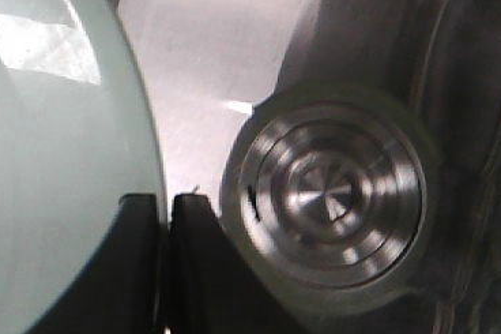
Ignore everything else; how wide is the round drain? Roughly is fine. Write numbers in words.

twelve centimetres

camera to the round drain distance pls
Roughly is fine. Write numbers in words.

thirty-nine centimetres

